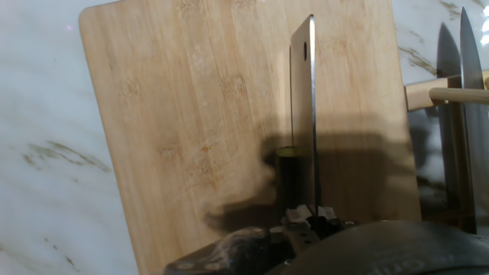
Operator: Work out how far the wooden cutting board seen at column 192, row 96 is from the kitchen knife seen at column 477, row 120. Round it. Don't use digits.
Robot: twenty-one centimetres
